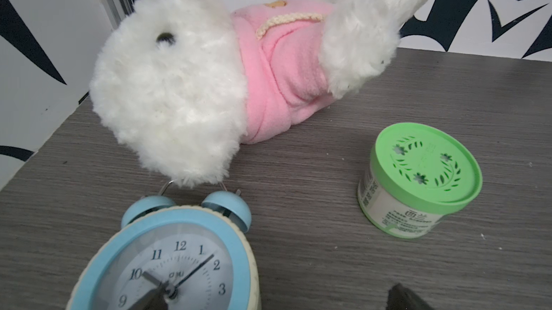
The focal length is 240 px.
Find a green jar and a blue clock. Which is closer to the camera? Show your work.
Green jar: pixel (423, 178), depth ≈ 15.3 cm
Blue clock: pixel (187, 244), depth ≈ 12.3 cm
Compare the depths: 12.3 < 15.3
Closer to the camera: blue clock
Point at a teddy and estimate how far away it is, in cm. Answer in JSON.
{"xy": [206, 81], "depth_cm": 14.2}
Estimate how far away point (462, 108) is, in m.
0.288
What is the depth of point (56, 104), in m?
0.314
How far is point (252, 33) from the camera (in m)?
0.170
